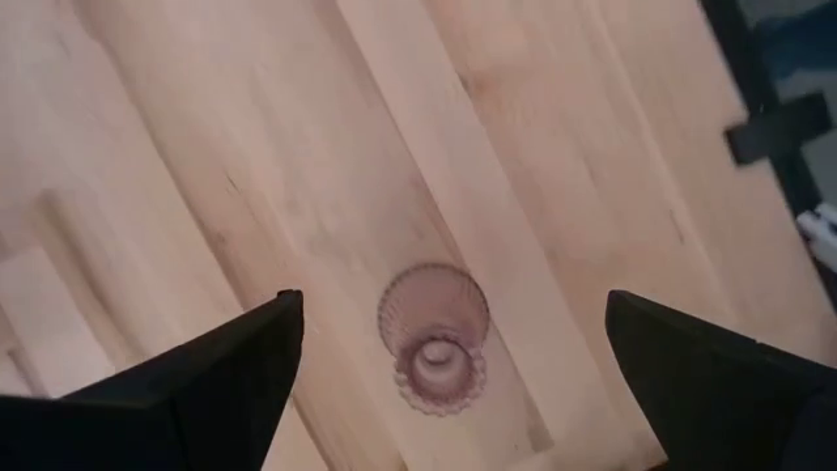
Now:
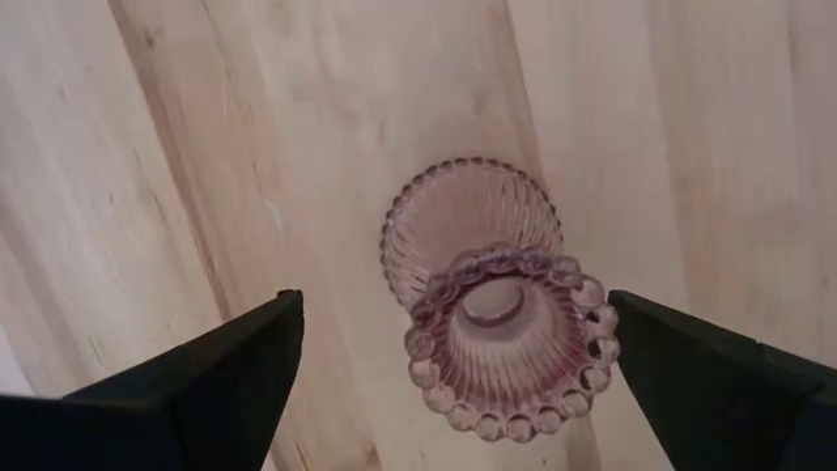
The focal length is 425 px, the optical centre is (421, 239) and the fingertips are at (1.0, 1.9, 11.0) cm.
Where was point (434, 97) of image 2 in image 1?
[392, 235]
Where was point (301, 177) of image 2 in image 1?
[323, 298]
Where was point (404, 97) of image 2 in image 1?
[374, 238]
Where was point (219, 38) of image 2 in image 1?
[260, 226]
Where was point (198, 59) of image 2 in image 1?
[251, 242]
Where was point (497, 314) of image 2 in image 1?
[441, 358]
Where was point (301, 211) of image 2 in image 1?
[327, 318]
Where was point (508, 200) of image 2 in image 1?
[447, 287]
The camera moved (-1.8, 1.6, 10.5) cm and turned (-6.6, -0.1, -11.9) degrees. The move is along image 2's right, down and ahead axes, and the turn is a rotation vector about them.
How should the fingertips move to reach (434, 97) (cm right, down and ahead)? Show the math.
Same point in image 1: (392, 235)
Lens distortion: small
Corrected for the turn = (392, 235) rotated by (6.6, 0.1, 11.9) degrees = (399, 180)
Shift in y = 180 − 97 = 83 px
Pixels from centre = 180 − 239 = -59 px
Depth = (focal length × move down − pixels from centre × move ahead) ÷ shift = (425 × 1.6 − (-59) × 10.5) ÷ 83 = (680 − (-619.5)) ÷ 83 = 1299.5 ÷ 83 = 15.7 cm
Right of the camera = (x − centre x) × depth ÷ focal length = (434 − 421) × 15.7 ÷ 425 = 0.5 cm
Down from the camera = (y − centre y) × depth ÷ focal length = (97 − 239) × 15.7 ÷ 425 = -5.2 cm
Offset = (right, down, depth) − fingertips = (0.5, -5.2, 15.7) − (1.0, 1.9, 11.0) = (-0.5, -7.1, 4.7) cm
Between the fingers? no
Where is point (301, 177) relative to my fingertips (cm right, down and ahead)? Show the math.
Same point in image 1: (323, 298)
Lens distortion: small
Corrected for the turn = (323, 298) rotated by (6.6, 0.1, 11.9) degrees = (319, 228)
Shift in y = 228 − 177 = 51 px
Pixels from centre = 228 − 239 = -11 px
Depth = (focal length × move down − pixels from centre × move ahead) ÷ shift = (425 × 1.6 − (-11) × 10.5) ÷ 51 = (680 − (-115.5)) ÷ 51 = 795.5 ÷ 51 = 15.6 cm
Right of the camera = (x − centre x) × depth ÷ focal length = (301 − 421) × 15.6 ÷ 425 = -4.4 cm
Down from the camera = (y − centre y) × depth ÷ focal length = (177 − 239) × 15.6 ÷ 425 = -2.3 cm
Offset = (right, down, depth) − fingertips = (-4.4, -2.3, 15.6) − (1.0, 1.9, 11.0) = (-5.4, -4.2, 4.6) cm
Between the fingers? no
